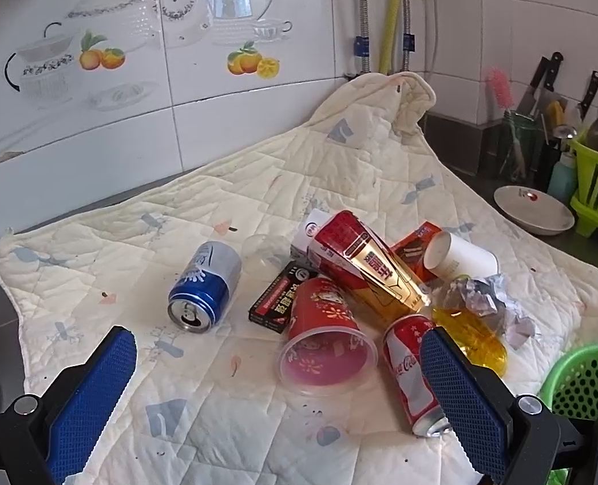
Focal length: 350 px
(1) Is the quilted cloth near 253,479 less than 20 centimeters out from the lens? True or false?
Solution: false
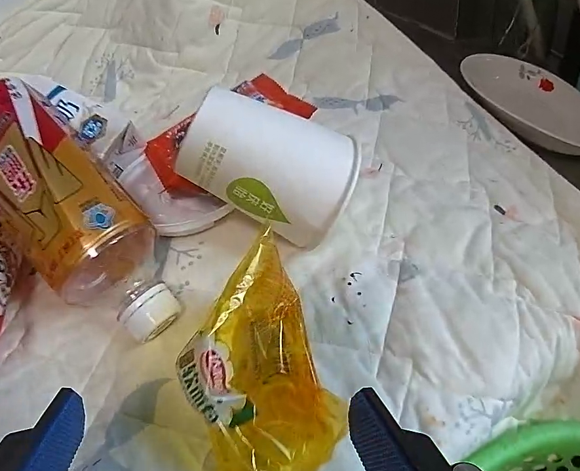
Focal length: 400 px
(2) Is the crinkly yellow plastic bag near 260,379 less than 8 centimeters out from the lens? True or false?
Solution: false
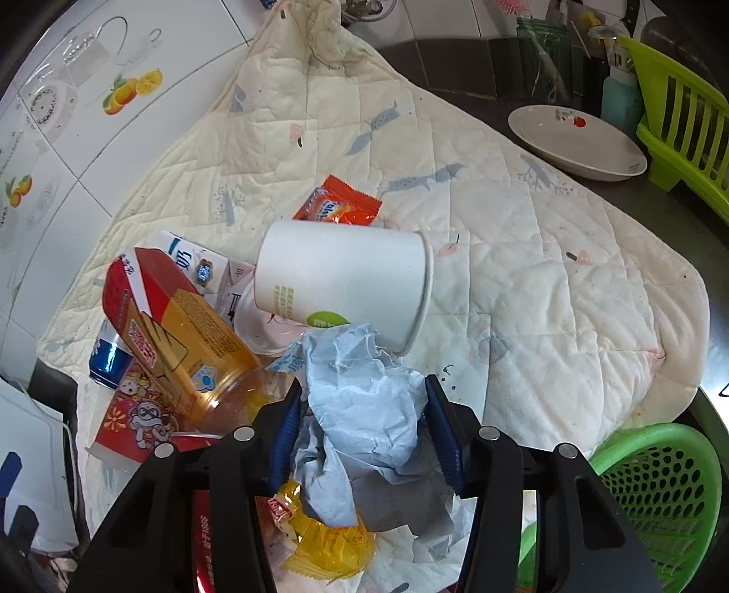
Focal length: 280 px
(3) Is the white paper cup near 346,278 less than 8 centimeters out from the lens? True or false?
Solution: false
